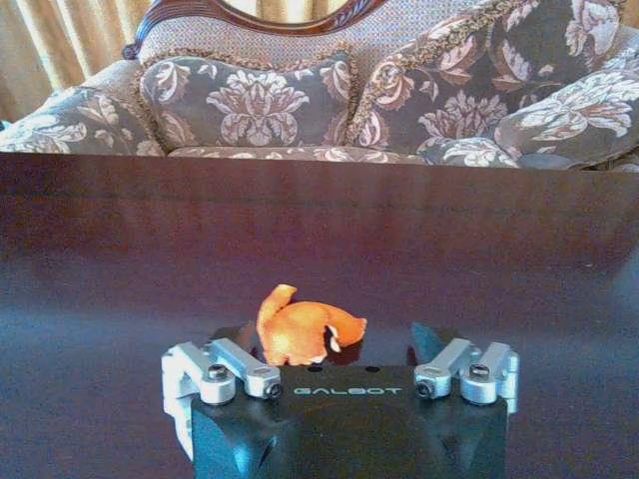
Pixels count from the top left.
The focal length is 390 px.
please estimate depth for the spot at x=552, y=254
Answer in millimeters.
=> about 271 mm
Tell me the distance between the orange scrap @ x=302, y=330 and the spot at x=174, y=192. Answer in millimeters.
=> about 196 mm
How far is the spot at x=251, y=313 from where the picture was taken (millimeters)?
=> about 237 mm
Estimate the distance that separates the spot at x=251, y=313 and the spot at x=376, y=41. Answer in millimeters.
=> about 1310 mm
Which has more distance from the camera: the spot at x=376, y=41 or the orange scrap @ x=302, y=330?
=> the spot at x=376, y=41
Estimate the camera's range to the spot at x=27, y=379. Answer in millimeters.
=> about 206 mm
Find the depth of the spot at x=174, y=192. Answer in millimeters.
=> about 340 mm
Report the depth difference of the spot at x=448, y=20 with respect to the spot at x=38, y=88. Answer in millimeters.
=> about -936 mm
